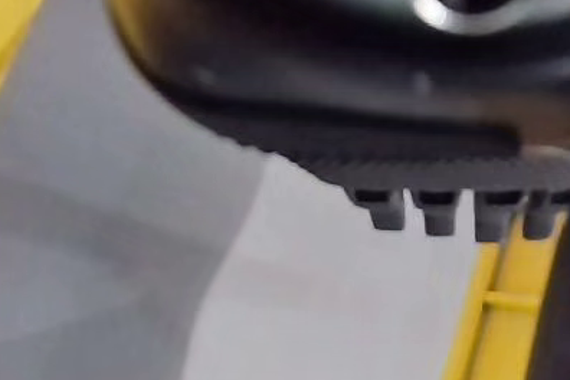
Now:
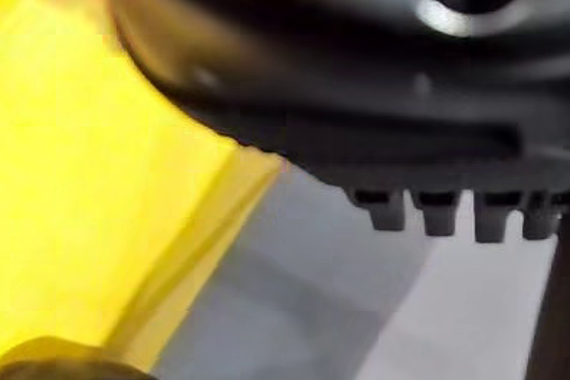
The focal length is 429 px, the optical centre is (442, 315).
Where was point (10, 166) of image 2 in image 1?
out of view
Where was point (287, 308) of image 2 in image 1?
[86, 249]
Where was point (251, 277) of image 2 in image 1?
[25, 215]
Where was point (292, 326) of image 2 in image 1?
[100, 270]
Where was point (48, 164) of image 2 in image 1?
out of view
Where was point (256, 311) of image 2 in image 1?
[44, 258]
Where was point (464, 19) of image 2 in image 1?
moved
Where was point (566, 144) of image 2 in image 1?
on the gripper
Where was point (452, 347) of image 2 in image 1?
[309, 269]
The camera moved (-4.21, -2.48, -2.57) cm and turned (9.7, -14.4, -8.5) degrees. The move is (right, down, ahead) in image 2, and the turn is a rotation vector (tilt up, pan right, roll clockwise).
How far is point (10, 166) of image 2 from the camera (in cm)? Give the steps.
In image 1: out of view, so can't triangulate
Depth: about 17.0 cm
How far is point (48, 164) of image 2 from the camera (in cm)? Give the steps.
In image 1: out of view, so can't triangulate
Depth: about 19.1 cm
